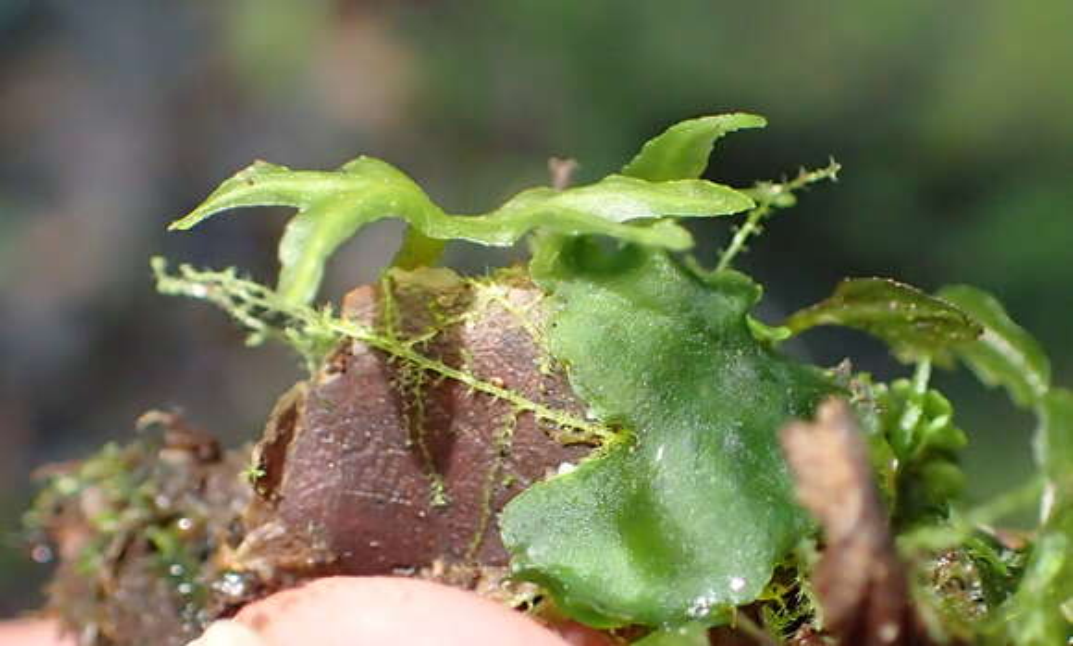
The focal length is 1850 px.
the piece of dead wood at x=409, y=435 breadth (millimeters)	11
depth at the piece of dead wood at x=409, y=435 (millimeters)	74
